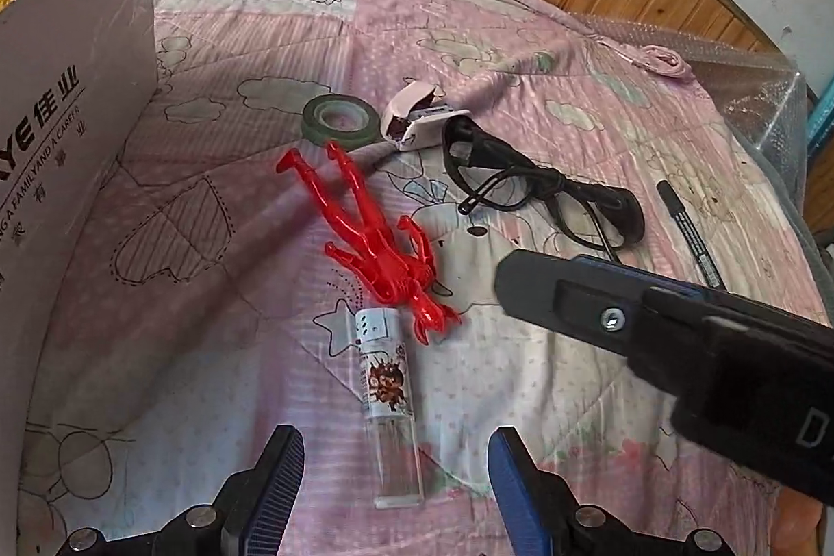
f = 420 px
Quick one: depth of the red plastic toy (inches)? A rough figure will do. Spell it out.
seven inches
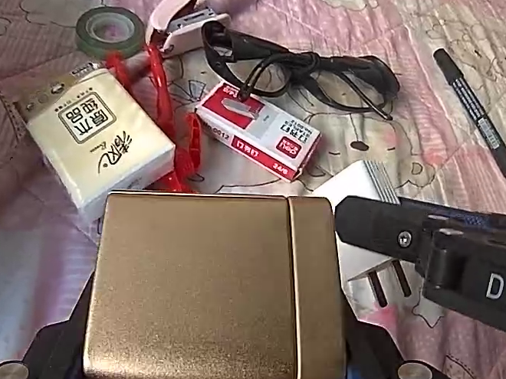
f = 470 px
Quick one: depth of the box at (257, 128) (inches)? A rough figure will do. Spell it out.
eleven inches
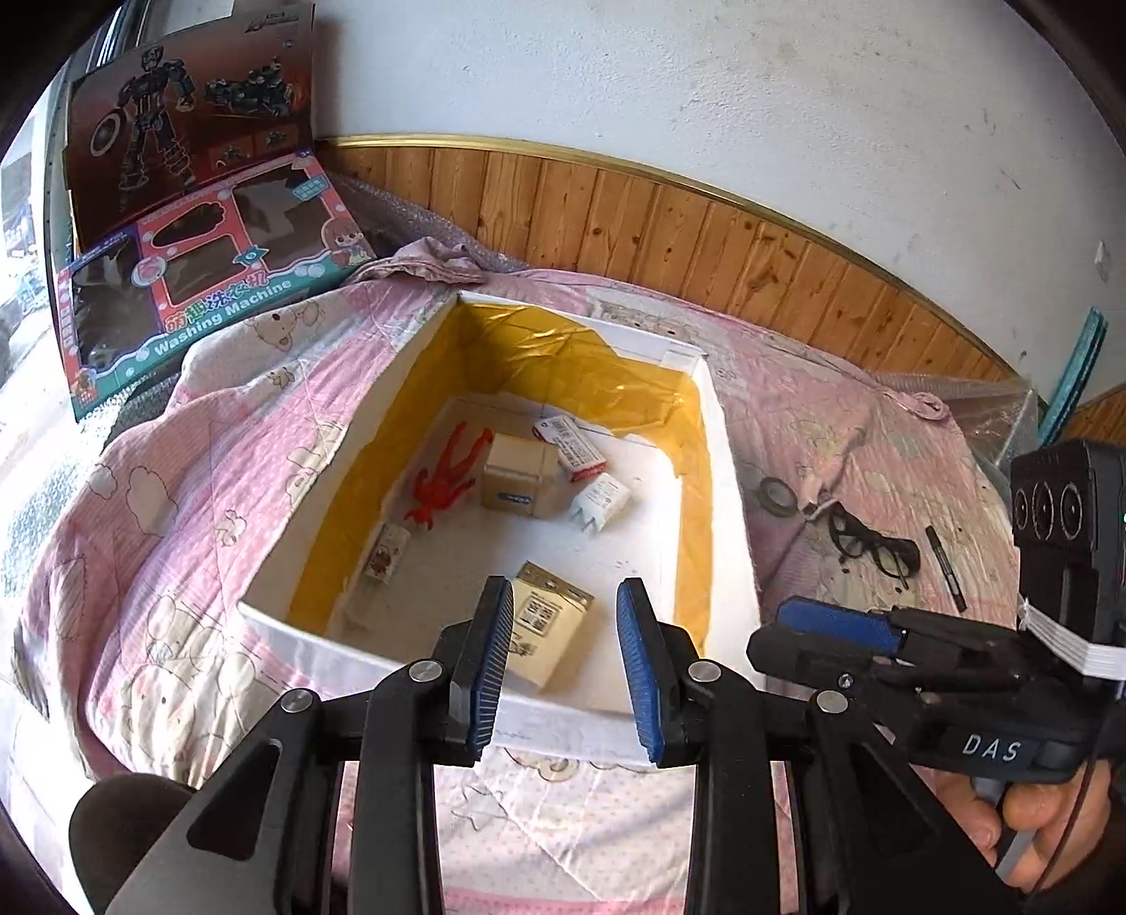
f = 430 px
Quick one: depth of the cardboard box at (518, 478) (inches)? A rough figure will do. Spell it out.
twelve inches
